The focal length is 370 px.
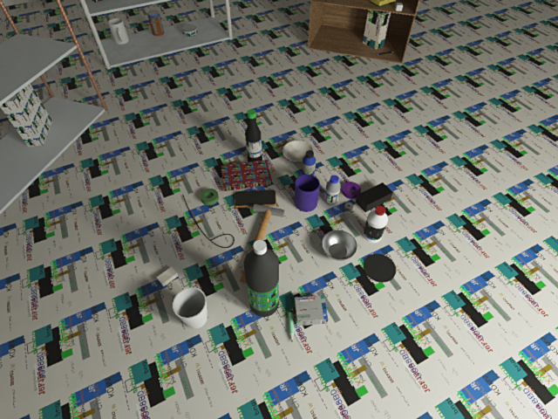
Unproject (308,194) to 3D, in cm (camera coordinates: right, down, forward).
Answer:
(9.9, -5.1, 124.3)

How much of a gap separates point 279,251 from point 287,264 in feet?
0.182

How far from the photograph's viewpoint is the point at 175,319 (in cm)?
106.9

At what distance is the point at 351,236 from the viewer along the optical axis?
120.1 cm

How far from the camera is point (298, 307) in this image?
1058mm

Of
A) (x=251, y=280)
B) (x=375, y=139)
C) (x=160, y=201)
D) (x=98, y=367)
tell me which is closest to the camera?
(x=251, y=280)

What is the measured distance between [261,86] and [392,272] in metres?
1.123

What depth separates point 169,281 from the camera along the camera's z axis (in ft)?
3.749

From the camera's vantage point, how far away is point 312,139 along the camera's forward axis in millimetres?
1565

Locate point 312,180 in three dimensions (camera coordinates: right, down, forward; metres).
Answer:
(0.118, -0.103, 1.299)

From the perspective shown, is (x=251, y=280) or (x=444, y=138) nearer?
(x=251, y=280)

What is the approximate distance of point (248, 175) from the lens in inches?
55.08

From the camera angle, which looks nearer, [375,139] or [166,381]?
[166,381]

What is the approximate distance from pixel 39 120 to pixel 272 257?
1.253 meters

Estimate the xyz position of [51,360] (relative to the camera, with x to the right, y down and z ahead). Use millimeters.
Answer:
(-616, 408, 999)

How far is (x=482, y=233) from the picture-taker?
1257 millimetres

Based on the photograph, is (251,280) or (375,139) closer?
(251,280)

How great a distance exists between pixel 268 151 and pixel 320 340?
31.16 inches

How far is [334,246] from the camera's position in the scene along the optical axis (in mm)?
1221

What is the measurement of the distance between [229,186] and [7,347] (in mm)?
814

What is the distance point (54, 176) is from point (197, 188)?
568mm

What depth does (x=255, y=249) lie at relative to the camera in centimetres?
85.3

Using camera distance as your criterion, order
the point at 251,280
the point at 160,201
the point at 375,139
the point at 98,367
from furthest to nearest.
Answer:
the point at 375,139
the point at 160,201
the point at 98,367
the point at 251,280
